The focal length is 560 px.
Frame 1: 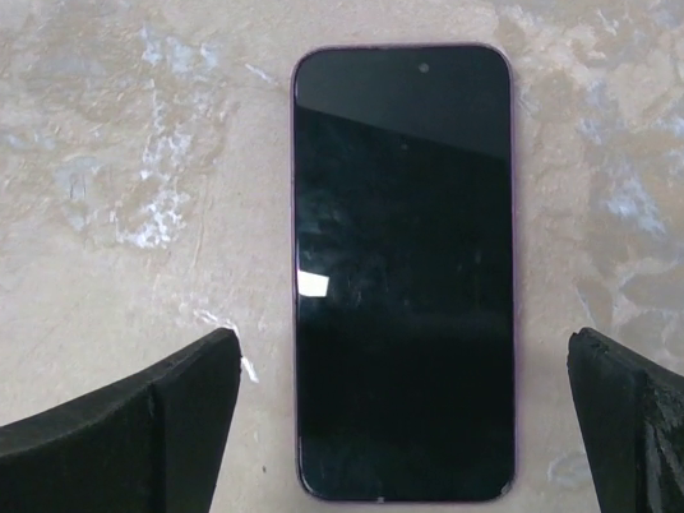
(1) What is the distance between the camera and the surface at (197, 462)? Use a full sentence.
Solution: The distance from the camera to the surface at (197, 462) is 4.8 inches.
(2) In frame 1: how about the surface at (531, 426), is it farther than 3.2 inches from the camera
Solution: Yes
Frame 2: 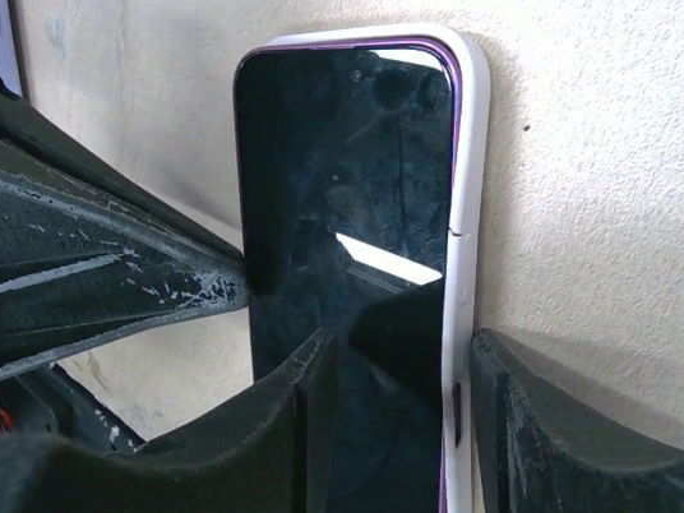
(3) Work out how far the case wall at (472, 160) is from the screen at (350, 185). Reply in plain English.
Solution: Straight-line distance, the case wall at (472, 160) to the screen at (350, 185): 1.3 inches.
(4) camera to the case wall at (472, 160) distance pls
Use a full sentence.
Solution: From the viewpoint of this photo, the case wall at (472, 160) is 5.1 inches away.
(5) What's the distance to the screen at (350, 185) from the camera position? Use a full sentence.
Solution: The camera sees the screen at (350, 185) at a depth of 5.8 inches.
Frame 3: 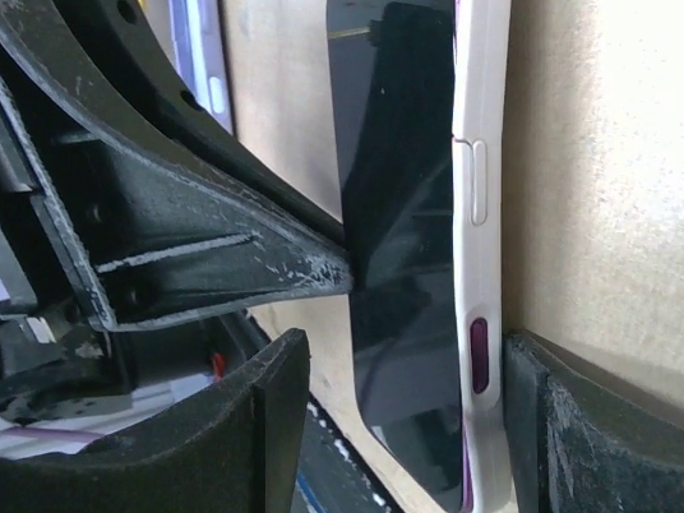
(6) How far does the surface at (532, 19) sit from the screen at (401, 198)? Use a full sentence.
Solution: The distance from the screen at (401, 198) to the surface at (532, 19) is 2.2 inches.
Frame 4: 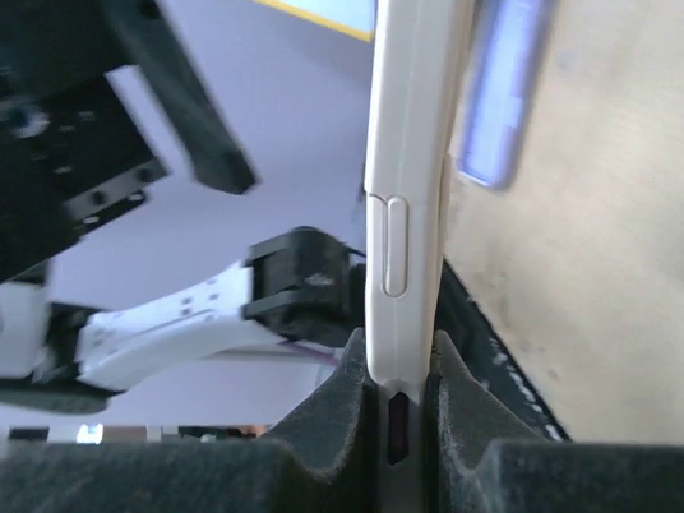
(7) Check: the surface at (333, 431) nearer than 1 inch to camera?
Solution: No
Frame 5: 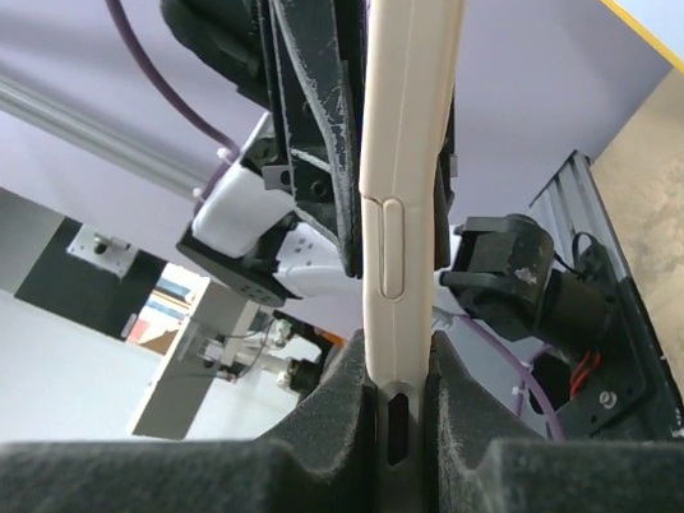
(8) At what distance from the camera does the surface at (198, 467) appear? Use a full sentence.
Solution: Judging by eye, the surface at (198, 467) is 1.4 inches from the camera.
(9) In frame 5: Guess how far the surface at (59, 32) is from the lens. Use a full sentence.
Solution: Looking through the camera, the surface at (59, 32) is about 28.5 inches away.
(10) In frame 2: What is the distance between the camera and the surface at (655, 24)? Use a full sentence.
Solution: The picture puts the surface at (655, 24) at a depth of 4.2 inches.
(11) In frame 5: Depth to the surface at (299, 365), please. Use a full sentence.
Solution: Looking through the camera, the surface at (299, 365) is about 66.3 inches away.
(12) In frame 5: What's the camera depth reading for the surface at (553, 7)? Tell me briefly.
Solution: The surface at (553, 7) sits 23.4 inches from the camera.
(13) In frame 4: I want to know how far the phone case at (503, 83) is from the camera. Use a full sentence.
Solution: Looking through the camera, the phone case at (503, 83) is about 15.4 inches away.
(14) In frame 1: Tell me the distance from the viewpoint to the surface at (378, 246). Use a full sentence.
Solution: Along the camera's viewing axis, the surface at (378, 246) is 7.0 inches out.
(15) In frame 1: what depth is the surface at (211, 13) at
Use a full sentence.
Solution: In camera coordinates, the surface at (211, 13) has a depth of 7.8 inches.
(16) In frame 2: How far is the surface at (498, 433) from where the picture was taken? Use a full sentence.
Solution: The surface at (498, 433) lies at roughly 3.8 inches from the camera.
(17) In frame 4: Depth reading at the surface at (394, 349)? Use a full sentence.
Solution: The range from the camera to the surface at (394, 349) is 3.8 inches.
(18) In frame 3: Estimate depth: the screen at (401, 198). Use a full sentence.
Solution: From where the picture was taken, the screen at (401, 198) is about 6.0 inches away.
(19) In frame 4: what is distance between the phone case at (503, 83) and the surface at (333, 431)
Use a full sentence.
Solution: distance from the phone case at (503, 83) to the surface at (333, 431) is roughly 14.4 inches
